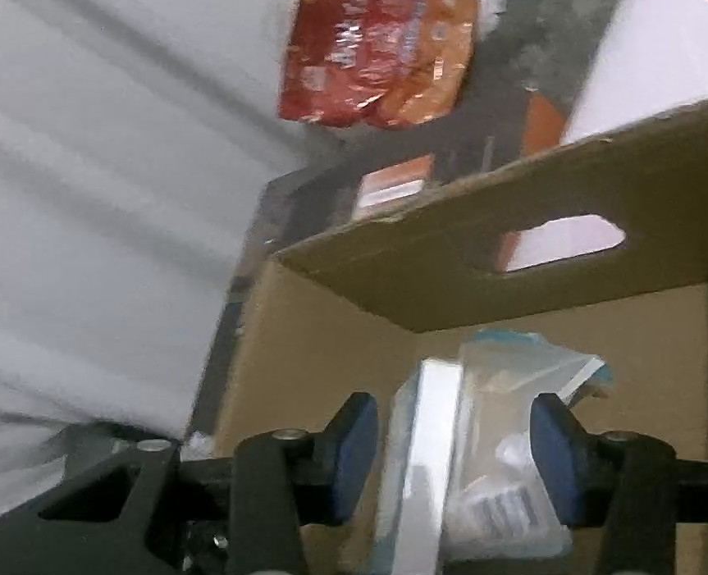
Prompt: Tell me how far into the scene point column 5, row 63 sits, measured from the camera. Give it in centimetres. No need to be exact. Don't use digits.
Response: one hundred eleven centimetres

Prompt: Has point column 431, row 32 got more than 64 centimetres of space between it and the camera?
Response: yes

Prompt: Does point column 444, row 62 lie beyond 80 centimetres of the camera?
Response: yes

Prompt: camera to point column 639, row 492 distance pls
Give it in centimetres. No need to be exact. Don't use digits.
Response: seven centimetres

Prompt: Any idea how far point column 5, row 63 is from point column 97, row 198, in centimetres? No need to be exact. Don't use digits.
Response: thirty-eight centimetres

